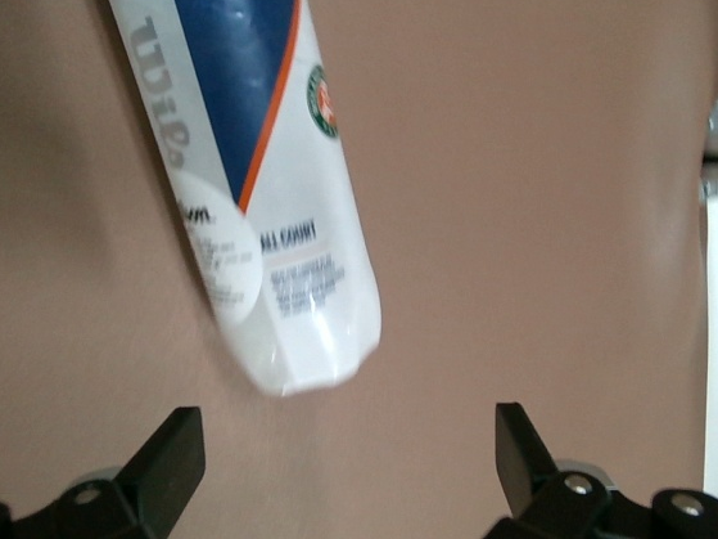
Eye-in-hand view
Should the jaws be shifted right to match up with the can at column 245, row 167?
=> No.
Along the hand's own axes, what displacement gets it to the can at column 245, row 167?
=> Left 1.7 inches, up 3.2 inches, forward 1.7 inches.
